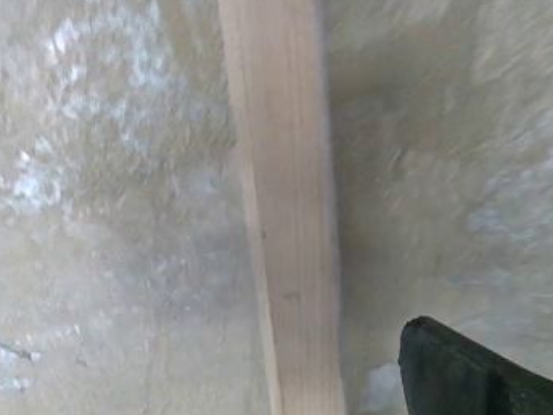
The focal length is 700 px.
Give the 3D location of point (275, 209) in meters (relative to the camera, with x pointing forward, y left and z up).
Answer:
(0.161, 0.001, -0.001)

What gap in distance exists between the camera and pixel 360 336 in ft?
0.574

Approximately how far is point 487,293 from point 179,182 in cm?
7.6

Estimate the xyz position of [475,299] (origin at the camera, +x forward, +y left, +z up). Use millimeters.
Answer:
(168, -46, -22)

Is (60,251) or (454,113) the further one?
(60,251)

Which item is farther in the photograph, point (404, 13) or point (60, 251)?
point (60, 251)

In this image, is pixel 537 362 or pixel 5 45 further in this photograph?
pixel 537 362

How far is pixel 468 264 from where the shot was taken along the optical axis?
16.5 centimetres

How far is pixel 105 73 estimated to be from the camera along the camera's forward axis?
0.154m

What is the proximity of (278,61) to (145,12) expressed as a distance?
0.098 ft

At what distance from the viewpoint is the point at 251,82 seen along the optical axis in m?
0.151

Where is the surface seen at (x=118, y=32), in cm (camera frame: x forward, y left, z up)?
(15.0, 3.4, 3.7)

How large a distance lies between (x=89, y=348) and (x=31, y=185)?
0.048 meters

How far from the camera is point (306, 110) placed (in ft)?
0.497

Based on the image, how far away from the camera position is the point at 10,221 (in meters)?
0.170

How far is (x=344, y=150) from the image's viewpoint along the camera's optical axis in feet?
0.512

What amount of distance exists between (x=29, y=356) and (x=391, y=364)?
0.098 metres

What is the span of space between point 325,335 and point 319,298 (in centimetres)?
1.1

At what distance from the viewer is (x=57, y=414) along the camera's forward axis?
0.639 ft

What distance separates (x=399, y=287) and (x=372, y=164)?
3.2 cm

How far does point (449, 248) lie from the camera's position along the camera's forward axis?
164 millimetres
